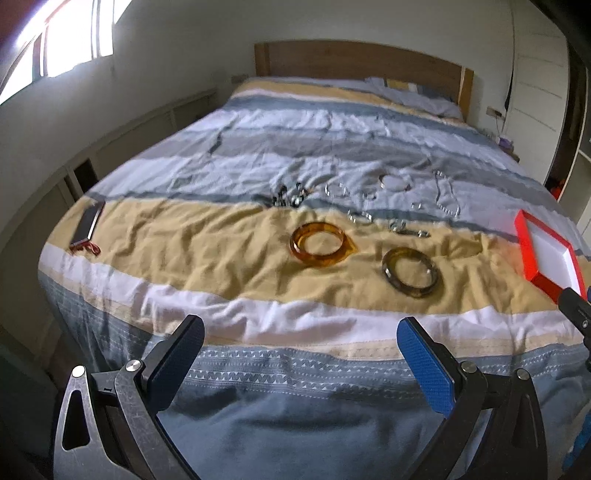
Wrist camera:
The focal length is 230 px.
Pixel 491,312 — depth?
20.0 cm.

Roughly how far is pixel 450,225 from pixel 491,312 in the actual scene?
17.5 cm.

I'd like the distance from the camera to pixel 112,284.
24.5 cm.

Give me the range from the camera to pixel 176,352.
7.5 cm.

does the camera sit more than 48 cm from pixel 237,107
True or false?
True.

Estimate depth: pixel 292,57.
135.0 cm.

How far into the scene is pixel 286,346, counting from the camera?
20.5 cm.

